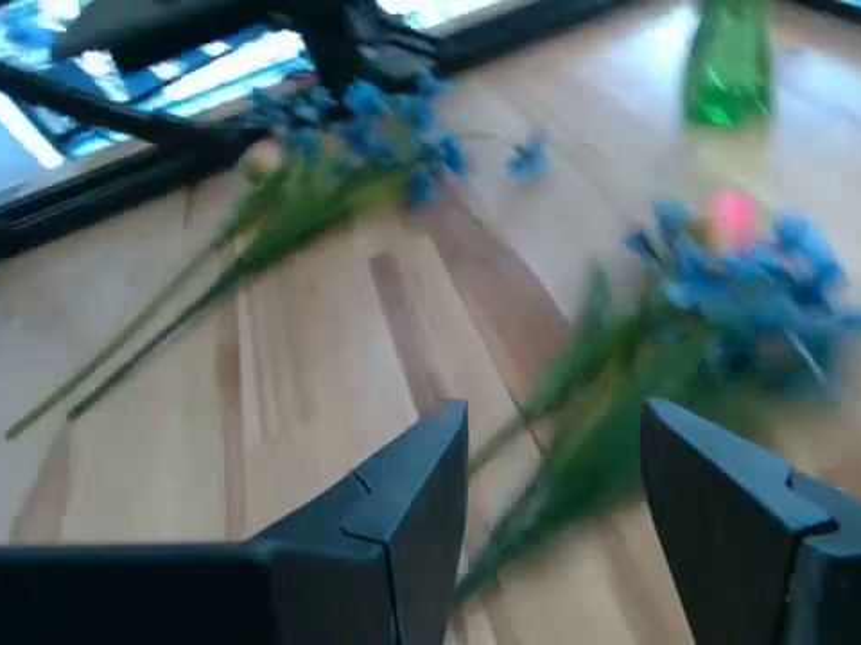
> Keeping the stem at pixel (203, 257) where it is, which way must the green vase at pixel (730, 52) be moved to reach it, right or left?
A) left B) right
A) left
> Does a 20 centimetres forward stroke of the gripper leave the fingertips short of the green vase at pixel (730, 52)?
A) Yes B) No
A) Yes
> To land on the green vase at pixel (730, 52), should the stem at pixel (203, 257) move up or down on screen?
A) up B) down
A) up
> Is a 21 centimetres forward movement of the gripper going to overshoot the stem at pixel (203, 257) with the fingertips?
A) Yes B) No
B) No
